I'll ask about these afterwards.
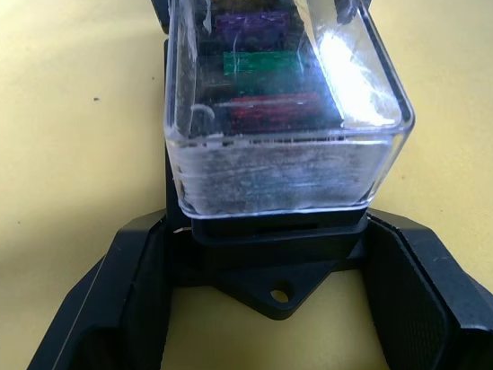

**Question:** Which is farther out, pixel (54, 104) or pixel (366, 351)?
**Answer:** pixel (54, 104)

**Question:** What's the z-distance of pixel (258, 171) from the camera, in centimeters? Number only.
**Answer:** 7.0

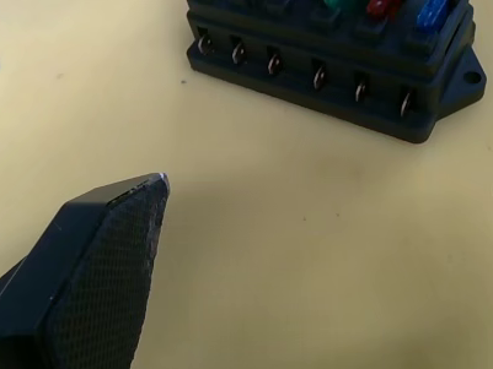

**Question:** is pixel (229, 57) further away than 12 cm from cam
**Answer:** Yes

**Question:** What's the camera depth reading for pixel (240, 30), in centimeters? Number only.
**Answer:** 16.0

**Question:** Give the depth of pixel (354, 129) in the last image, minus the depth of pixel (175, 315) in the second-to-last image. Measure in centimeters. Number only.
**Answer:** 7.0

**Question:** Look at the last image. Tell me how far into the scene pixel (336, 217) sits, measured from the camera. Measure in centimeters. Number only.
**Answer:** 14.1

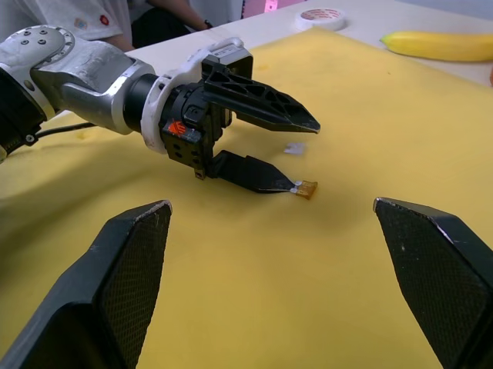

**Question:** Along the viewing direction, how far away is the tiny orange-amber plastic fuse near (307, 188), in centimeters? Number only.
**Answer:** 24.7

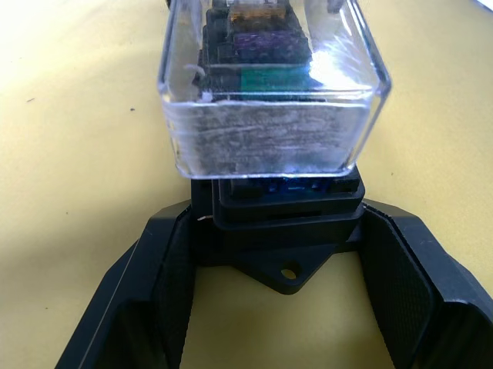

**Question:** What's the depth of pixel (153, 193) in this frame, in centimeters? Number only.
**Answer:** 10.8

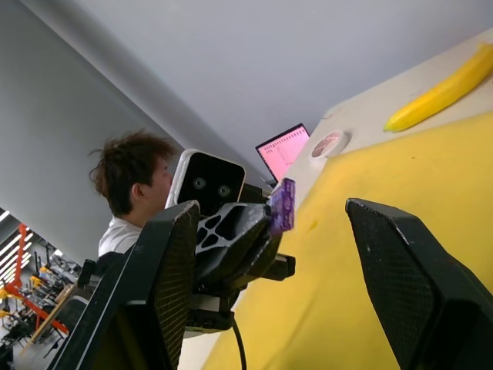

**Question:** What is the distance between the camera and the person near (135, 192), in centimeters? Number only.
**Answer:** 90.1

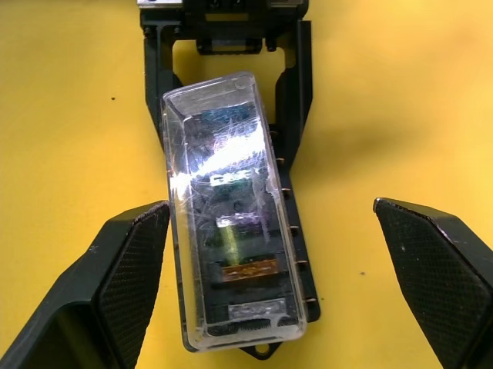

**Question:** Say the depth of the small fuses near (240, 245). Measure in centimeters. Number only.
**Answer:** 10.6

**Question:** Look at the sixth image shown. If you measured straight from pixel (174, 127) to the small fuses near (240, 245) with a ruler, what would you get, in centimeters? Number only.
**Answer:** 5.3

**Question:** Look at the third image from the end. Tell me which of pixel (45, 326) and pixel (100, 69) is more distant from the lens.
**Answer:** pixel (100, 69)

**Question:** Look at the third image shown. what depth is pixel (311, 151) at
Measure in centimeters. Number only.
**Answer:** 28.3

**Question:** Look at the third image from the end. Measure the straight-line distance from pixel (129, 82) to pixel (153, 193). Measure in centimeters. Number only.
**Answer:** 6.7

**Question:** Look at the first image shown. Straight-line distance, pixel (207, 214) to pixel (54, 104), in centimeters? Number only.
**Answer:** 9.6

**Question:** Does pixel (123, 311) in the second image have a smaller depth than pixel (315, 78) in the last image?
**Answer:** Yes

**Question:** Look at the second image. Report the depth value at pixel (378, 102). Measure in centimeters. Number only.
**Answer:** 15.0

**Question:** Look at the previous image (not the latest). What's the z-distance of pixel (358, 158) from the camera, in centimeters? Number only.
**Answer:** 52.2

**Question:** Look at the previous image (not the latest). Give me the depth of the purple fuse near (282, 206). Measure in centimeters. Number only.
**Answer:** 10.0

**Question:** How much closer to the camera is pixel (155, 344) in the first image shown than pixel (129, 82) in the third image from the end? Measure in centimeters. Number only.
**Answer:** 7.5

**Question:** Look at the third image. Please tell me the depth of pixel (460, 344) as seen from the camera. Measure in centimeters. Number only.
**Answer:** 6.3

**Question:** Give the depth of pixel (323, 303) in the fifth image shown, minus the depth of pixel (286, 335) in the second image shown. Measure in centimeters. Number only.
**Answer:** 21.5

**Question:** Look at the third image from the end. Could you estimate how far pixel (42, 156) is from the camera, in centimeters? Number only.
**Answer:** 12.1

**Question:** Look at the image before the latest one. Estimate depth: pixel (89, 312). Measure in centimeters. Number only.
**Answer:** 6.0

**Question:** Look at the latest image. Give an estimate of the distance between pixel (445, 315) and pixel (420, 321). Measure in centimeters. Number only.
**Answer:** 1.2

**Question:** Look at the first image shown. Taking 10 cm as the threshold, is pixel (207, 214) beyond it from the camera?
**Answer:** No

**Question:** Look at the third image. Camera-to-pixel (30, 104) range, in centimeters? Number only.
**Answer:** 23.2

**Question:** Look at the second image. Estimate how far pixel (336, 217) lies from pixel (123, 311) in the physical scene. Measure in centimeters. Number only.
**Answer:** 7.7

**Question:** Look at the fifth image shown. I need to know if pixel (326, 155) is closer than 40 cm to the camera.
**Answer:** No

